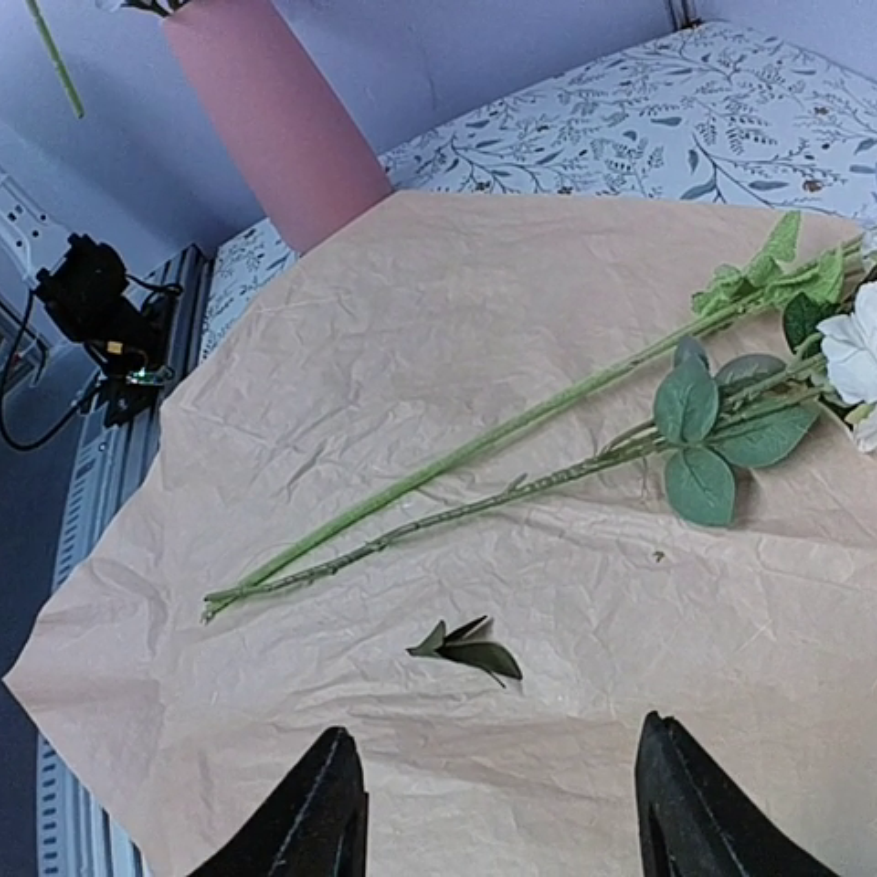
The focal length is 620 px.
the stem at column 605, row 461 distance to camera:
12 in
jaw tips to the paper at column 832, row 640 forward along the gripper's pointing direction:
4 in
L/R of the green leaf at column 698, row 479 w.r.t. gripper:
right
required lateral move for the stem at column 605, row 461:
right
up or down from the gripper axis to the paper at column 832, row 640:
down
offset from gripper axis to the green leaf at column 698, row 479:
right 4 in; down 2 in
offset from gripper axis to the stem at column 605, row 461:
right 2 in; down 2 in
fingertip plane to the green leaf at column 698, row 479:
7 in
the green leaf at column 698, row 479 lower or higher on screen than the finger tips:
higher
